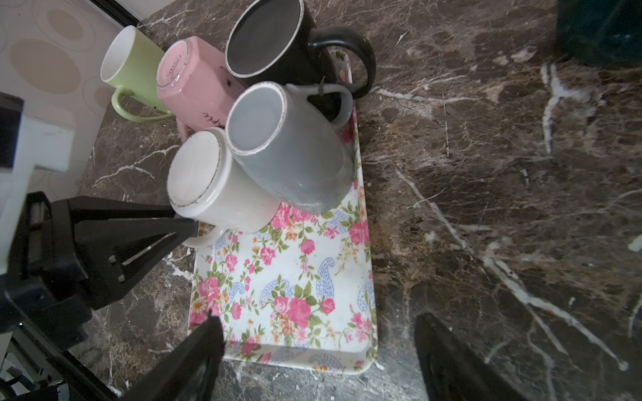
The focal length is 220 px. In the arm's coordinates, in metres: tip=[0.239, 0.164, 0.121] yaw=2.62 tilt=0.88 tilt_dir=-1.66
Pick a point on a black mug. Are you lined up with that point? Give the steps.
Black mug: at (277, 50)
Spot straight below the gripper: (372, 302)
Offset right in the picture ≈ -0.037 m
Offset up in the picture ≈ 0.168 m
Picture right, in the arm's axes = (cos(yaw), sin(yaw)) = (cos(2.62), sin(2.62)) = (-0.867, 0.498)
Picture up, in the arm's axes = (-sin(yaw), cos(yaw)) = (-0.498, -0.867)
Move = offset right × picture right + offset up × picture up = -0.037 × (-0.867, 0.498) + 0.168 × (-0.498, -0.867) = (-0.052, -0.164) m
Goal = tip + move = (0.239, 0.164) + (-0.052, -0.164) = (0.187, 0.000) m
Distance to move = √((-0.052)² + (-0.164)²) = 0.172 m
Lined up (within 0.02 m)? 0.172 ≥ 0.02, so no
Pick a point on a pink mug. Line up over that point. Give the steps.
Pink mug: at (199, 91)
Spot straight below the gripper: (372, 302)
Offset right in the picture ≈ -0.119 m
Offset up in the picture ≈ 0.165 m
Picture right, in the arm's axes = (cos(yaw), sin(yaw)) = (cos(2.62), sin(2.62)) = (-0.867, 0.498)
Picture up, in the arm's axes = (-sin(yaw), cos(yaw)) = (-0.498, -0.867)
Move = offset right × picture right + offset up × picture up = -0.119 × (-0.867, 0.498) + 0.165 × (-0.498, -0.867) = (0.021, -0.202) m
Goal = tip + move = (0.239, 0.164) + (0.021, -0.202) = (0.260, -0.038) m
Distance to move = √(0.021² + (-0.202)²) = 0.203 m
Lined up before moving (within 0.02 m)? 0.203 ≥ 0.02, so no
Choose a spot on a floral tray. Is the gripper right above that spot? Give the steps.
Floral tray: at (284, 280)
Spot straight below the gripper: (372, 302)
Offset right in the picture ≈ -0.091 m
Offset up in the picture ≈ 0.014 m
Picture right, in the arm's axes = (cos(yaw), sin(yaw)) = (cos(2.62), sin(2.62)) = (-0.867, 0.498)
Picture up, in the arm's axes = (-sin(yaw), cos(yaw)) = (-0.498, -0.867)
Move = offset right × picture right + offset up × picture up = -0.091 × (-0.867, 0.498) + 0.014 × (-0.498, -0.867) = (0.072, -0.057) m
Goal = tip + move = (0.239, 0.164) + (0.072, -0.057) = (0.311, 0.107) m
Distance to move = √(0.072² + (-0.057)²) = 0.092 m
Lined up (within 0.02 m)? 0.092 ≥ 0.02, so no
